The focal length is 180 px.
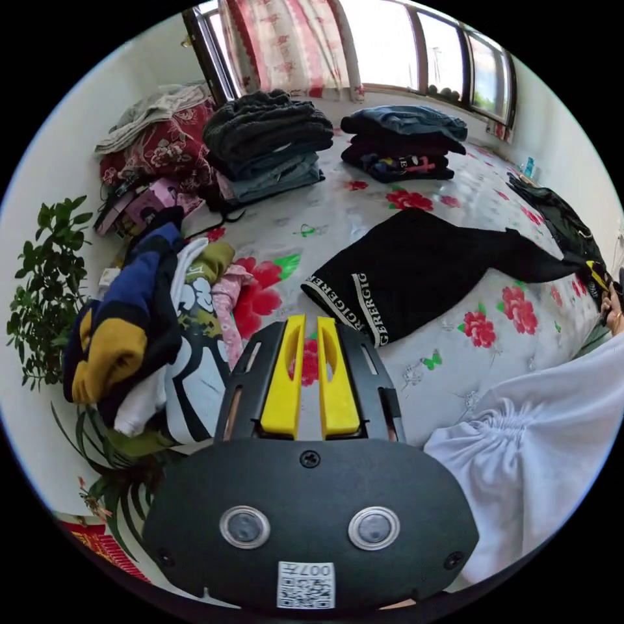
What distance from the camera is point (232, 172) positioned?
0.379m

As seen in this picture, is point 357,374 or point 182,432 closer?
point 357,374

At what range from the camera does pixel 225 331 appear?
0.850 feet

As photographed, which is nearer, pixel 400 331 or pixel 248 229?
pixel 400 331

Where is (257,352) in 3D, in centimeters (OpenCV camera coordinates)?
(-3.0, 1.8, 9.0)

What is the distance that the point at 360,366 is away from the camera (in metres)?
0.084

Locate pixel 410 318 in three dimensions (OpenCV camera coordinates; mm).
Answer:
(159, 2, 278)

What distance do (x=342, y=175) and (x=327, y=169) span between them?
0.292 ft

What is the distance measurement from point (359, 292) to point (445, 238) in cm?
27.8

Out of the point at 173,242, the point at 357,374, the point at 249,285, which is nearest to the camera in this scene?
the point at 357,374

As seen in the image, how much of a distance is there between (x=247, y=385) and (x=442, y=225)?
0.529 m

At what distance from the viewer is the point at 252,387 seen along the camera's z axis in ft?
0.238

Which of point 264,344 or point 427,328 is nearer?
point 264,344

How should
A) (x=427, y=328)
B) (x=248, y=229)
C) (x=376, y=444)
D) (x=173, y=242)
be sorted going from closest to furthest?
(x=376, y=444), (x=173, y=242), (x=427, y=328), (x=248, y=229)

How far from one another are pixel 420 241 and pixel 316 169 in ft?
1.324

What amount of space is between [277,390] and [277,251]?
1.206ft

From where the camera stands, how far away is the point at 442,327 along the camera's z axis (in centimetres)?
26.8

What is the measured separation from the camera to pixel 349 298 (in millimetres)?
299

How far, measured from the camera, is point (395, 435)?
5.7 cm

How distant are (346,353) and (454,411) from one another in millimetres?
256

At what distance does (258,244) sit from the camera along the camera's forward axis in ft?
1.343

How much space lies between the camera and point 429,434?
0.650 ft

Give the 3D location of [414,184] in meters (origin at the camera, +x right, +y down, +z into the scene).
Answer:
(0.337, -0.445, 0.466)
